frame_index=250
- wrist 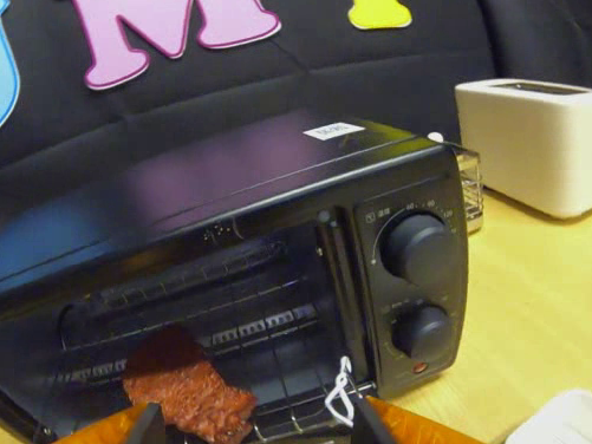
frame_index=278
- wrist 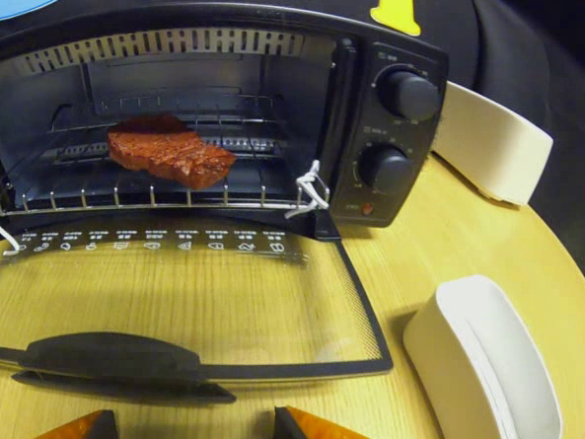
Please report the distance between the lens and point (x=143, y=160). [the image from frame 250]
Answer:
Approximately 0.631 m.
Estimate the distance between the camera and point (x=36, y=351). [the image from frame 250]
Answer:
Approximately 0.248 m.
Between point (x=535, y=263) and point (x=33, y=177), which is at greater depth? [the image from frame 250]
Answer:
Point (x=33, y=177).
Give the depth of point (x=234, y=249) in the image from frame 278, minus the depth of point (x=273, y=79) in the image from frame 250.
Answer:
-0.433 m.
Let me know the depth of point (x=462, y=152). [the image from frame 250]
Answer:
Approximately 0.426 m.
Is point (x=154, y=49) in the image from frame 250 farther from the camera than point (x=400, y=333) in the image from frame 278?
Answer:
Yes.
